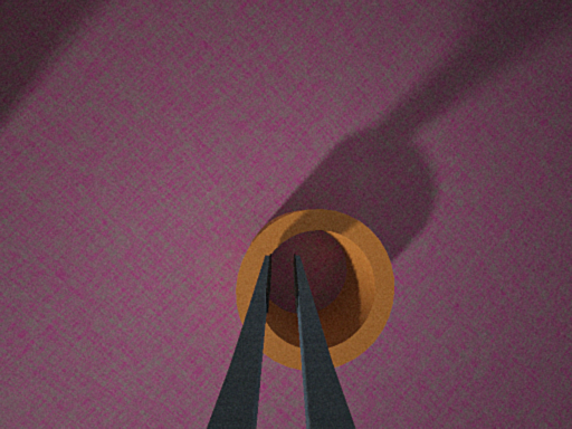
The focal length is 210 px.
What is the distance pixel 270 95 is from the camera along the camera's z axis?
7.00 inches

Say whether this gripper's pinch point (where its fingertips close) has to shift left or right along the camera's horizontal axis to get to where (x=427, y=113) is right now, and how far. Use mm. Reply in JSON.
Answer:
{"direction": "right", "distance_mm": 132}

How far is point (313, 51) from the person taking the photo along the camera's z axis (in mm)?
182

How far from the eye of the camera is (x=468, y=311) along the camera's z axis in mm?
196

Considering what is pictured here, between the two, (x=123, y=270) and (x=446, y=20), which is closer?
(x=123, y=270)

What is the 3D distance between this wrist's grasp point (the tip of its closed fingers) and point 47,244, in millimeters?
185

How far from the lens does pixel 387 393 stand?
0.188m

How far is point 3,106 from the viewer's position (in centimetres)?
15.8

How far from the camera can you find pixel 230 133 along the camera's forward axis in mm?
175

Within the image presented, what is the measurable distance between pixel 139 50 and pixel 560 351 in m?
0.472

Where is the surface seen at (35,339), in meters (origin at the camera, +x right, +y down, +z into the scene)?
(-0.192, 0.095, 0.160)

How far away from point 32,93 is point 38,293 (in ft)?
0.502

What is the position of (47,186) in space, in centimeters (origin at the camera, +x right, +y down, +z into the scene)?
(-18.3, -2.2, 16.1)

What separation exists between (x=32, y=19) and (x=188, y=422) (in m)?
0.339

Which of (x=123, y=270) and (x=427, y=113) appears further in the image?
(x=427, y=113)

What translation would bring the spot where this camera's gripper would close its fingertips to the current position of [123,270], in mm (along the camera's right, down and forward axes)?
(-127, 16, 41)

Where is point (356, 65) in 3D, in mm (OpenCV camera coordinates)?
(63, -132, 185)

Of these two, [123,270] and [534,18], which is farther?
[534,18]

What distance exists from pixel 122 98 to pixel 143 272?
139 mm

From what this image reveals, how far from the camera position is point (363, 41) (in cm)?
18.6

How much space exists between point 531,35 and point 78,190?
43.0 cm

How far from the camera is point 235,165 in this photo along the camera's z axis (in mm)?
175

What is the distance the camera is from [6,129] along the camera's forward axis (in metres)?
0.158

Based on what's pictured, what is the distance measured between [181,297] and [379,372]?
18.5 centimetres
